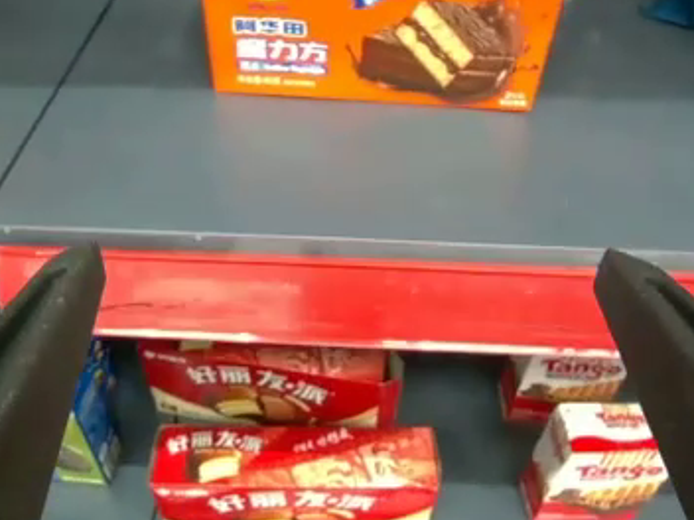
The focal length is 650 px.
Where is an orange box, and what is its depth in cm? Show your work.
Location: (383, 16)
Edges: (206, 20), (556, 20)
Size in pixels = 556 - 206 = 350 px
Actual size ≈ 17.2 cm
Depth = focal length * actual size / size in pixels = 650 * 17.2 / 350 = 31.9 cm
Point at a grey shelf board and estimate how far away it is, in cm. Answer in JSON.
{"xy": [164, 166], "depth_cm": 31.5}
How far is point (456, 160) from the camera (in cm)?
31.3
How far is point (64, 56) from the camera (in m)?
0.397
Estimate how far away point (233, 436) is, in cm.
54.8
